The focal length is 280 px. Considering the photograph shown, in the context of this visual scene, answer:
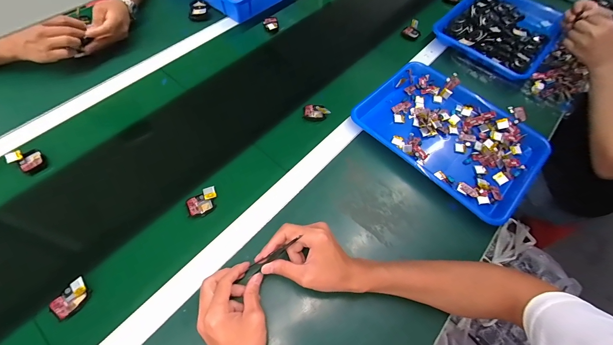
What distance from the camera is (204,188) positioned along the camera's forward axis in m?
0.486

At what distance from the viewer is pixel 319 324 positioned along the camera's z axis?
1.306 ft

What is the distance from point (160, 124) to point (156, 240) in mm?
472

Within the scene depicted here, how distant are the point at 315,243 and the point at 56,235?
0.729m

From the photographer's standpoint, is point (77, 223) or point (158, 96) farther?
point (77, 223)

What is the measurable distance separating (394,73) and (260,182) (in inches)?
16.78

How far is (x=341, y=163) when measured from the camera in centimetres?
53.5

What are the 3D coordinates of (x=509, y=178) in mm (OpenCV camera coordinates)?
(379, 11, 528)

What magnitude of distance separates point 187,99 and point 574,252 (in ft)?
4.957

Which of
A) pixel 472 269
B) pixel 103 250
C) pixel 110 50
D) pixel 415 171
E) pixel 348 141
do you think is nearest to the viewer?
pixel 472 269

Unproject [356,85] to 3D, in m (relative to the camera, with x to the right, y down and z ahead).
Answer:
(0.119, -0.209, 0.681)

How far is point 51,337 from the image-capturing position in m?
0.380

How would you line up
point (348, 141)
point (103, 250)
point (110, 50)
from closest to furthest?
1. point (348, 141)
2. point (110, 50)
3. point (103, 250)

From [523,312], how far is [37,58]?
945 mm

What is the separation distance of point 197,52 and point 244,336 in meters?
0.629

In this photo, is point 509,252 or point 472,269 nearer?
point 472,269

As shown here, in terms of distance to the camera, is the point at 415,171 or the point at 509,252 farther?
the point at 509,252

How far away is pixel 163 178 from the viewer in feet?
2.820

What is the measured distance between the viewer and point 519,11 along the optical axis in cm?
80.0

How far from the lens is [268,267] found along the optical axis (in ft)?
1.269

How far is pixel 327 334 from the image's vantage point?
39.4cm

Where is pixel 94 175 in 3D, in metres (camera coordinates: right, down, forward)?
(-0.574, 0.007, 0.765)

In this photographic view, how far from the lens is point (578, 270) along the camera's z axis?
1.156m
